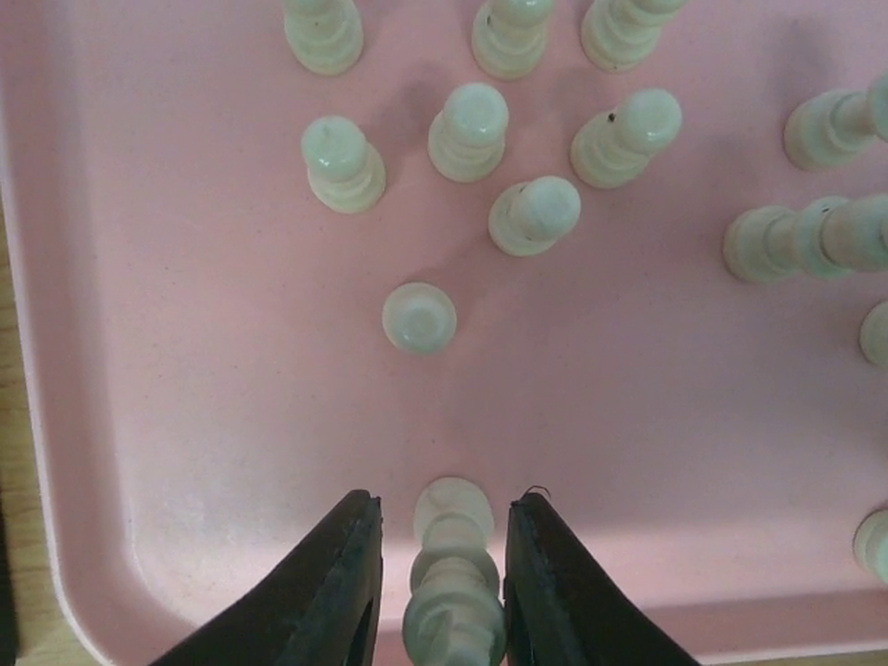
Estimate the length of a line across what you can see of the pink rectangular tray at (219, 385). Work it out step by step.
True size ≈ 18.3 cm
Edge pixels: (22, 333), (856, 333)
Size in pixels = 856 - 22 = 834 px
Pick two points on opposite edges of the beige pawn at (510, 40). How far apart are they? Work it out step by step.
True size ≈ 1.5 cm
Edge pixels: (472, 40), (547, 40)
Size in pixels = 547 - 472 = 75 px
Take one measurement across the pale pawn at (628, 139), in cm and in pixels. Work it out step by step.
True size ≈ 1.3 cm
Edge pixels: (602, 113), (649, 160)
Size in pixels = √((649 - 602)² + (160 - 113)²) = 66 px
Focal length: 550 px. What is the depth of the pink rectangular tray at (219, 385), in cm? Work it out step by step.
Distance = focal length × true size / size in pixels = 550 × 18.3 / 834 = 12.1 cm
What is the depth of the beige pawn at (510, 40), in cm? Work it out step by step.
Distance = focal length × true size / size in pixels = 550 × 1.5 / 75 = 11.0 cm
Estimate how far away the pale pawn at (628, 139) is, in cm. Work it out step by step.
Distance = focal length × true size / size in pixels = 550 × 1.3 / 66 = 10.8 cm
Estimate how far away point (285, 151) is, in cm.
11.7
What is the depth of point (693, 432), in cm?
12.8
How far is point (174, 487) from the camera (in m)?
0.12
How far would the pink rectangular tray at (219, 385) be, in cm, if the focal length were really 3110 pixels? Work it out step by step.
Distance = focal length × true size / size in pixels = 3110 × 18.3 / 834 = 68.2 cm
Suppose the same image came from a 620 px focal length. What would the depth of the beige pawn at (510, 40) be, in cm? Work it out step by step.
Distance = focal length × true size / size in pixels = 620 × 1.5 / 75 = 12.4 cm
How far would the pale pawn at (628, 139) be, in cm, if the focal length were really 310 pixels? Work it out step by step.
Distance = focal length × true size / size in pixels = 310 × 1.3 / 66 = 6.1 cm
